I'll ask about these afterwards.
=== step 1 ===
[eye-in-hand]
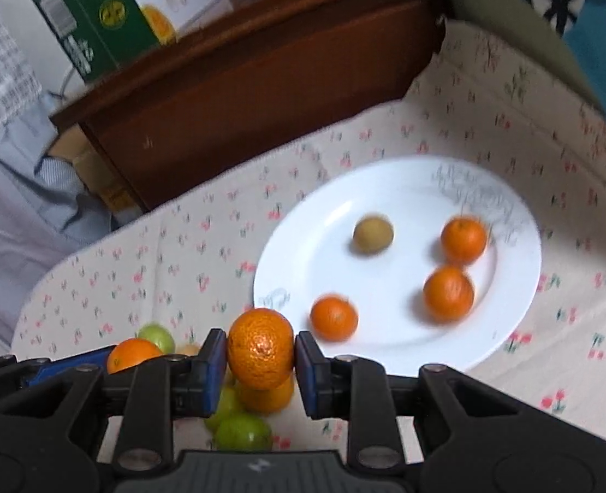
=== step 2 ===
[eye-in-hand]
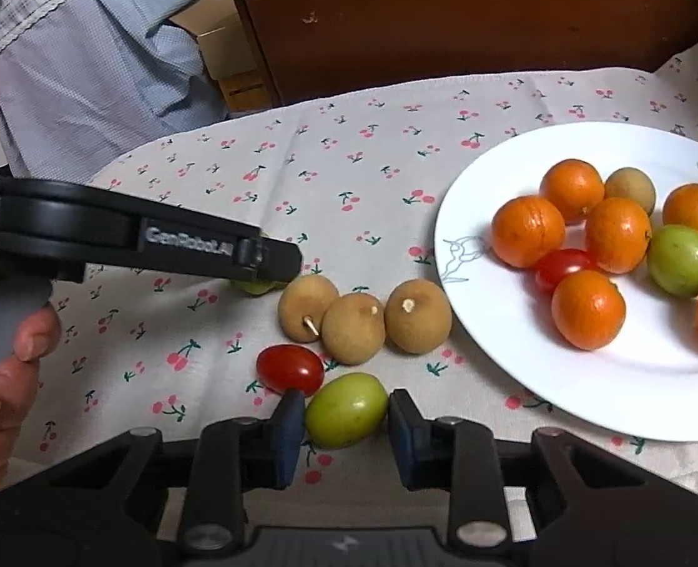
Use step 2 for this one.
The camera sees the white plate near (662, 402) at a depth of 5 in.
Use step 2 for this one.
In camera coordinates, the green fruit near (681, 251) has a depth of 6 in.
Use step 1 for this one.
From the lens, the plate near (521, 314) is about 8 in away.
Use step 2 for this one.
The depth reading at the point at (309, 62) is 16 in.
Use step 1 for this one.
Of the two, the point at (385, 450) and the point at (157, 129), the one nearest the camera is the point at (385, 450).
